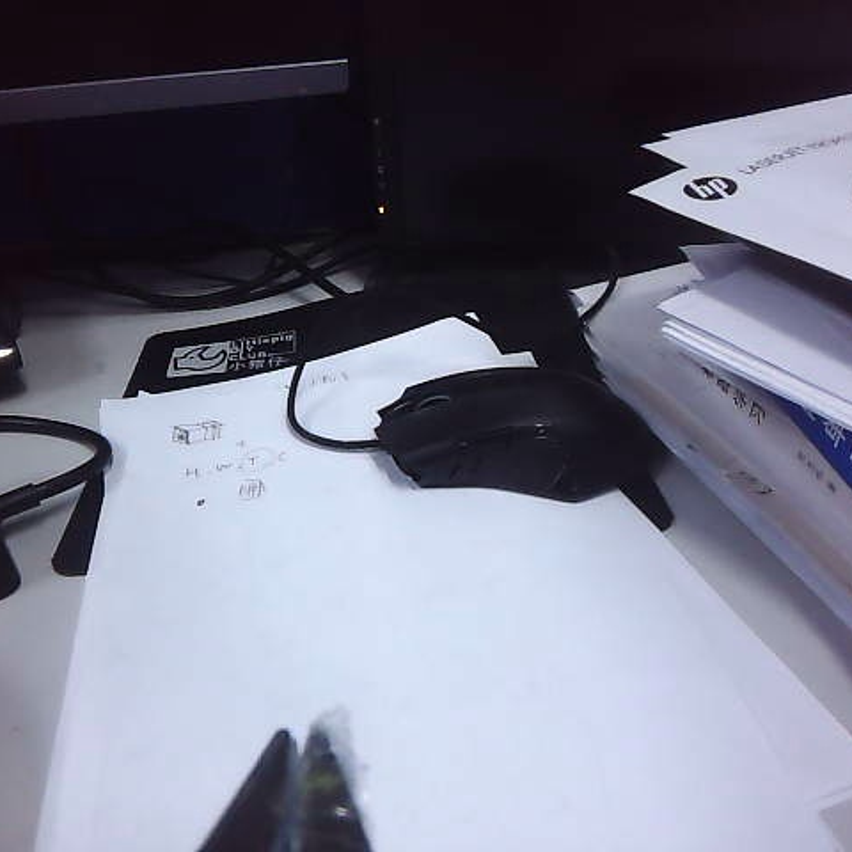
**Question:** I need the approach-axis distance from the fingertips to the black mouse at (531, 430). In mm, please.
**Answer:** Around 229 mm.

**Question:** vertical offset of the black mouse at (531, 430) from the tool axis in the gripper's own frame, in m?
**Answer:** Down 0.100 m.

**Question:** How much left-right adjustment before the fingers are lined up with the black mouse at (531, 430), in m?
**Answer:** Right 0.071 m.

